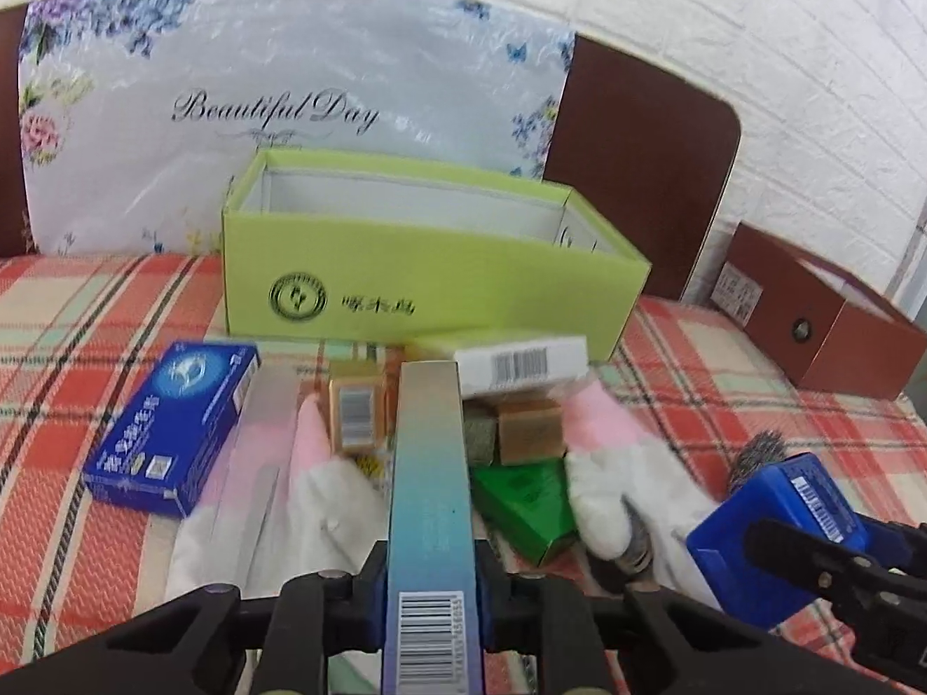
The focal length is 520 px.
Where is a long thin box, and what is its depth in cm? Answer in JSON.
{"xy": [430, 657], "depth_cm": 9.3}
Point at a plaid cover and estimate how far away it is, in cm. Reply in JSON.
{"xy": [5, 370], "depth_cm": 25.4}
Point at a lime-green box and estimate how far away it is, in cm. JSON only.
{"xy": [336, 246], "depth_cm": 28.8}
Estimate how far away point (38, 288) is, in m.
0.327
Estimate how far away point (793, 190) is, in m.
0.489
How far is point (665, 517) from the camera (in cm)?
27.3
